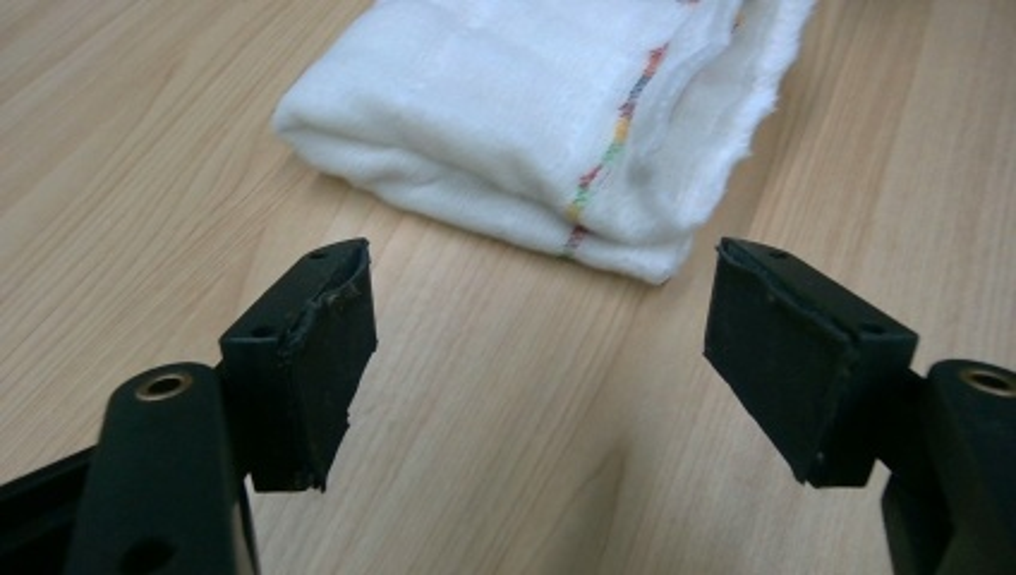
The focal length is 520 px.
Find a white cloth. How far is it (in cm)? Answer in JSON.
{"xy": [545, 120], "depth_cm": 15.3}
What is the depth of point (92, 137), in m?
0.21
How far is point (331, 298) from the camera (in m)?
0.08
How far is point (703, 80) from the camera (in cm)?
16.2
